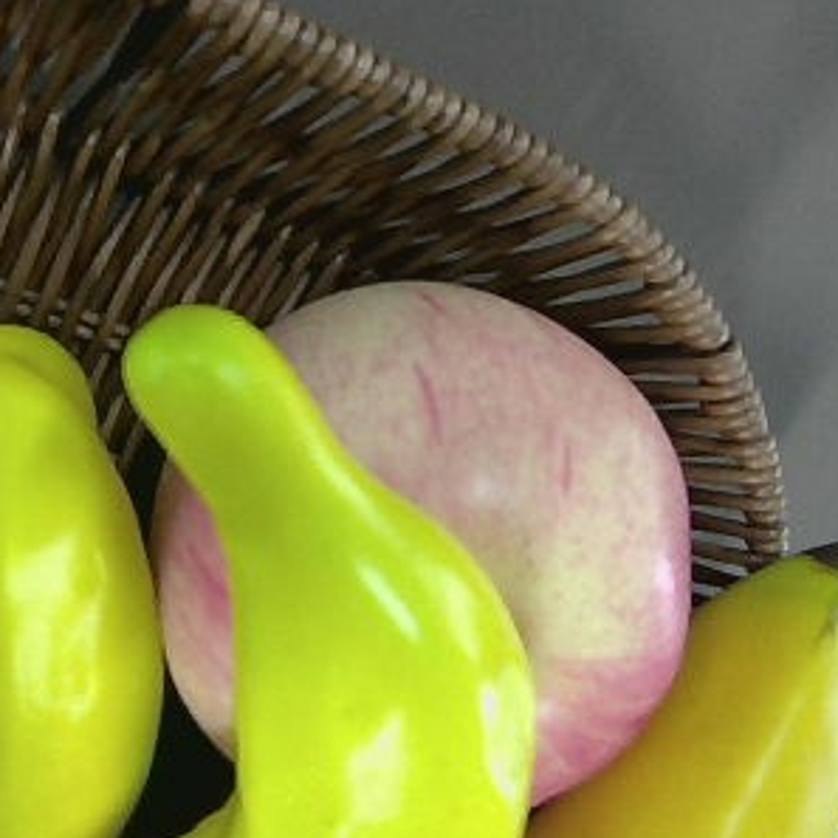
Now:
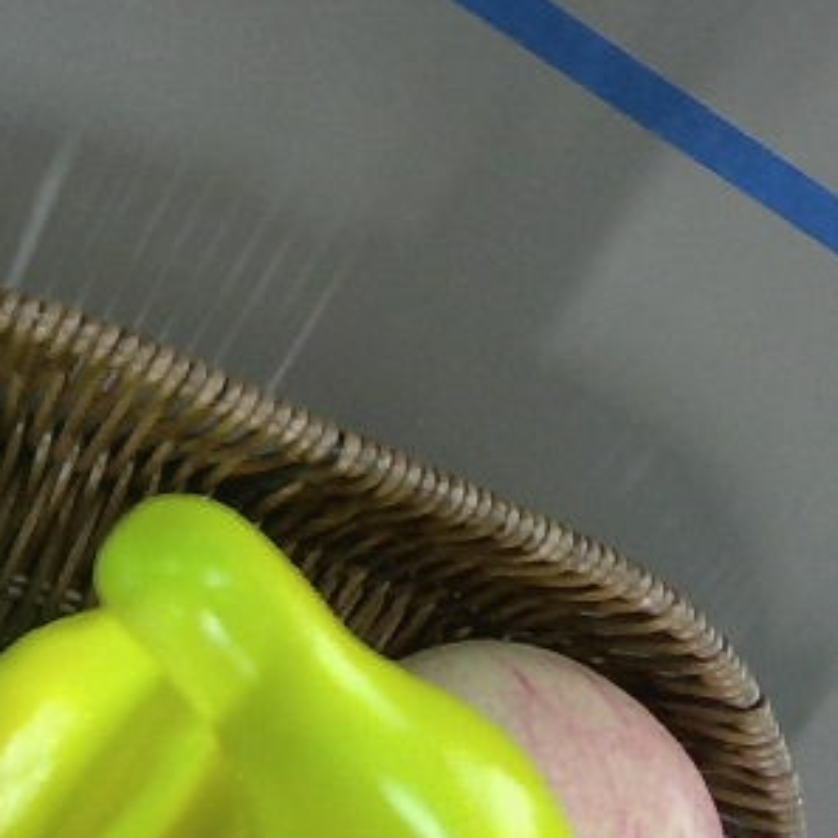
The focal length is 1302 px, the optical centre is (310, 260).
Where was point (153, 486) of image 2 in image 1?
out of view
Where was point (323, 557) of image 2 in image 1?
[205, 195]
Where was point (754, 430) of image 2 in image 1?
[721, 61]
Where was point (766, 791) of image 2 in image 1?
[738, 461]
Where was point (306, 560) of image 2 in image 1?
[185, 201]
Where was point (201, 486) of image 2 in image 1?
[43, 96]
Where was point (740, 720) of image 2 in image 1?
[706, 369]
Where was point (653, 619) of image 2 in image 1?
[596, 230]
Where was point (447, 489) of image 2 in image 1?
[333, 48]
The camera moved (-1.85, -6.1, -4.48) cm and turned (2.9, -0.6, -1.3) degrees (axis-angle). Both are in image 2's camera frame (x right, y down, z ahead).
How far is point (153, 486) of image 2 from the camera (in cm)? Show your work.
Match in image 1: out of view, so can't triangulate
Depth by eye ≈ 25.6 cm
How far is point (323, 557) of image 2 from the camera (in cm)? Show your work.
Match in image 1: (205, 195)
Lens distortion: small
With the camera's turn undone = (205, 195) rotated by (-2.9, 0.6, 1.3) degrees = (220, 259)
Parallax in y = 259 - 557 = -298 px
Pixels from centre = 259 - 260 = -1 px
Depth = (focal length · move down - pixels from centre · move ahead) / parallax = (1302 · (-6.1) - (-1) · (-4.48)) / (-298) = (-7942.2 - 4.48) / (-298) = -7946.68 / (-298) = 26.7 cm
